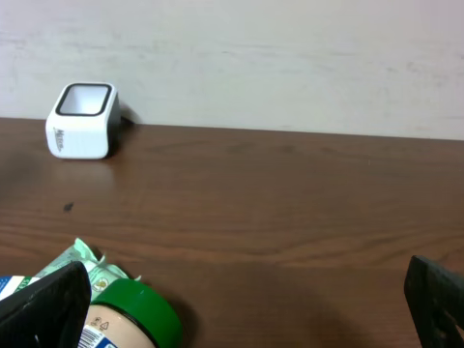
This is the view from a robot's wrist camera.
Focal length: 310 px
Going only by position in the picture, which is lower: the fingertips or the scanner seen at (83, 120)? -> the fingertips
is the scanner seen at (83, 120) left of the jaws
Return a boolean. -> true
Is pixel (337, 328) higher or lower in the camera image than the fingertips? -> lower
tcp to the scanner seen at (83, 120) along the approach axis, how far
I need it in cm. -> about 37.5 cm
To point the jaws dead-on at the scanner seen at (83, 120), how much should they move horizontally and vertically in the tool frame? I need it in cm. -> left 23.5 cm and down 4.9 cm
